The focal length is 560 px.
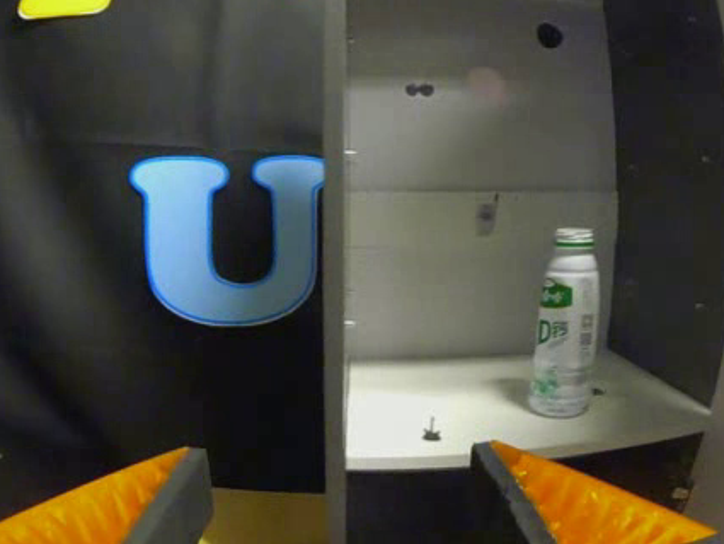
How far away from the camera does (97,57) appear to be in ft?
2.465

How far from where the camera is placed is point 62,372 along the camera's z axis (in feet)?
2.671

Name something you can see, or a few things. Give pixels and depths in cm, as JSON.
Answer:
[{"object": "tall grey cabinet", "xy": [336, 174], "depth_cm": 38.2}, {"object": "white bottle", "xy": [564, 326], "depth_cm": 48.3}]

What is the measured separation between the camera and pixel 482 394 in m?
0.569

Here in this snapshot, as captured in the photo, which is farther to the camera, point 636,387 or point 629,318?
point 629,318

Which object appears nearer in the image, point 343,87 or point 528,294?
point 343,87

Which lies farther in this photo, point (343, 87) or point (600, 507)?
point (343, 87)

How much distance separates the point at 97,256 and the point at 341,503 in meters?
0.593

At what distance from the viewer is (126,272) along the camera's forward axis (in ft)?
2.638

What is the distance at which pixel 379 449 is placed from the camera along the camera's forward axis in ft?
1.435

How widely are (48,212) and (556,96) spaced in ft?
2.614

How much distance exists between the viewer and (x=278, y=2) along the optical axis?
0.788 metres

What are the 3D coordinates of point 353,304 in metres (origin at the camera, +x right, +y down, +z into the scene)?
(-0.010, 0.047, 0.682)

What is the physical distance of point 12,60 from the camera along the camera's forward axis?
0.727 meters

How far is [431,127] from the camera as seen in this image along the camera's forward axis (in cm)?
65.4

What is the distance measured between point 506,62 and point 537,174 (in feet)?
0.569

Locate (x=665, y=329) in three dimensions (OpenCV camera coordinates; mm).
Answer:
(344, 86, 553)

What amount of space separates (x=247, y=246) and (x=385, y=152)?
0.290 m
